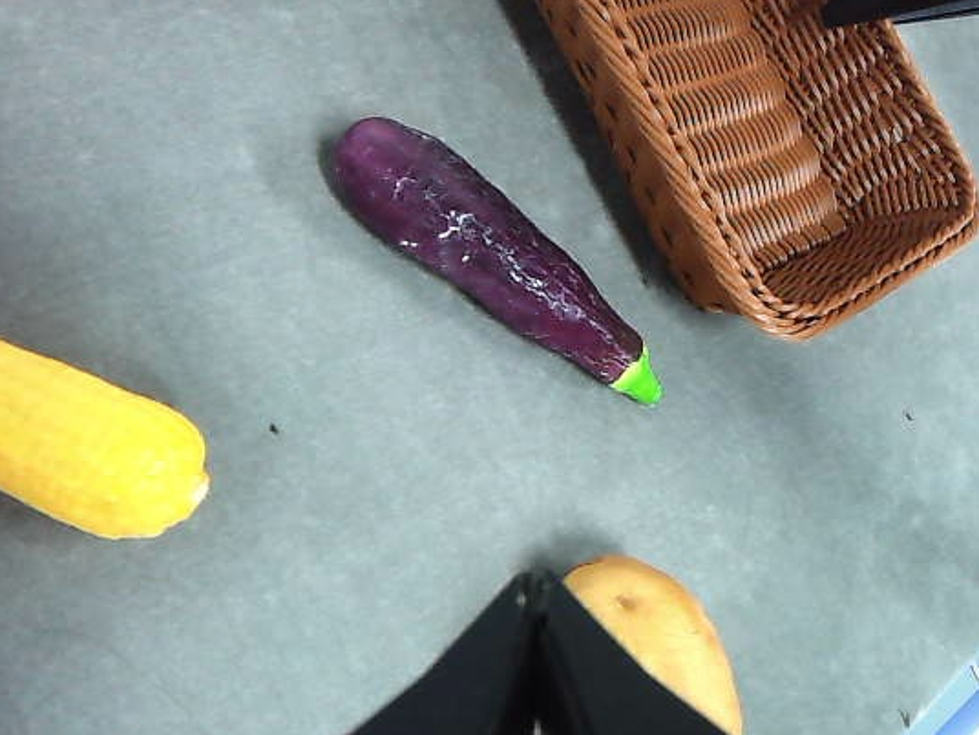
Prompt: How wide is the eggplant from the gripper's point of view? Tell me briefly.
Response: The span of the eggplant from edge to edge is 3.7cm.

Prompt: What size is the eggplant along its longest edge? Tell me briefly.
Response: In real life, the eggplant is about 15.8cm long.

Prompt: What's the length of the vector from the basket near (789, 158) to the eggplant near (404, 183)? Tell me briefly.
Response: The straight-line distance between the basket near (789, 158) and the eggplant near (404, 183) is 24.8cm.

